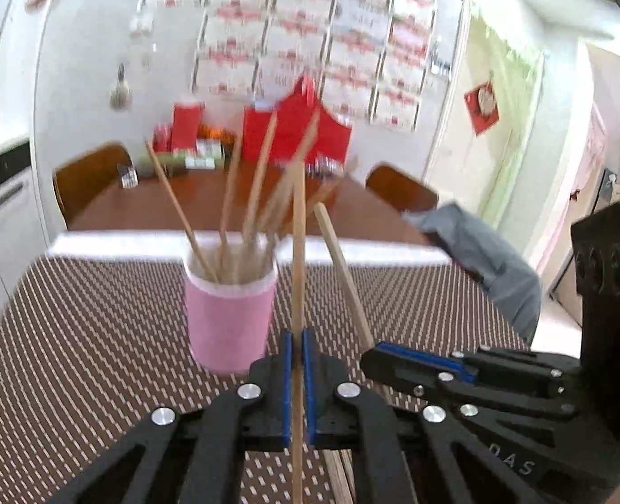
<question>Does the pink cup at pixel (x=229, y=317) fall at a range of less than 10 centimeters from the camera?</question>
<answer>no</answer>
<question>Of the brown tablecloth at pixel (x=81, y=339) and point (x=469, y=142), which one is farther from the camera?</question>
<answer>point (x=469, y=142)</answer>
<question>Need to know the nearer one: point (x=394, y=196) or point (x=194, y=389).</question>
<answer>point (x=194, y=389)</answer>
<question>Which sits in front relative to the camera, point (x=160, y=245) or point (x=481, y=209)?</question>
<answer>point (x=160, y=245)</answer>
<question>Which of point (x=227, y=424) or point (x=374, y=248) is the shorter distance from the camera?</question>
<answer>point (x=227, y=424)</answer>
